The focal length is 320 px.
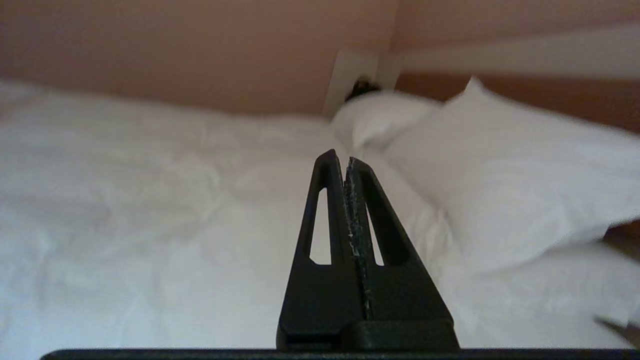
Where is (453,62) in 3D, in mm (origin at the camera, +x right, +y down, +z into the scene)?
(575, -512, 1375)

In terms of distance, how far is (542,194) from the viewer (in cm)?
53.5

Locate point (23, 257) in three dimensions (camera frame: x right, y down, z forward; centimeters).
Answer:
(-43.8, 11.2, 47.6)

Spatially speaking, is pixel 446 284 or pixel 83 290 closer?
pixel 83 290

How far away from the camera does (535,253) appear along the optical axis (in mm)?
528

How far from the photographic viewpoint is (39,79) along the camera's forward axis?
6.586ft

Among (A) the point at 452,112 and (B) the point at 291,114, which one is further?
(B) the point at 291,114

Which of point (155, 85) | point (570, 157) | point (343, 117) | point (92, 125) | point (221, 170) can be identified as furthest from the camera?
point (155, 85)

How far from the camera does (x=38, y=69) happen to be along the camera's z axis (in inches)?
78.18

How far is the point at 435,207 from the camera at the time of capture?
69.6 cm

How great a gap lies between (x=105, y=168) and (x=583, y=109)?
3.880ft

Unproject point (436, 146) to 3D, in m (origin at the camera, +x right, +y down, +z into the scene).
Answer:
(0.298, -0.090, 0.818)

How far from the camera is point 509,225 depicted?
0.539 meters

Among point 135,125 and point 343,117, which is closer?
point 135,125

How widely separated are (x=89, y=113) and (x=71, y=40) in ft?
3.628

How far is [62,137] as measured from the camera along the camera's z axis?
977 mm

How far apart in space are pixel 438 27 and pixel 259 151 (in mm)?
1170

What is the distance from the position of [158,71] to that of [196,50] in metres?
0.288

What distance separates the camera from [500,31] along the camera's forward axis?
1134 millimetres

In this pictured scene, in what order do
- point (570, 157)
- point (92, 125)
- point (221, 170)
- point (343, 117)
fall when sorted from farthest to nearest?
point (343, 117), point (92, 125), point (221, 170), point (570, 157)

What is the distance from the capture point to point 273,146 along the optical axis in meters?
1.144

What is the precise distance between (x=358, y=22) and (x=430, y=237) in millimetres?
1969

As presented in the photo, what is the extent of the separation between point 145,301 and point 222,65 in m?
2.024
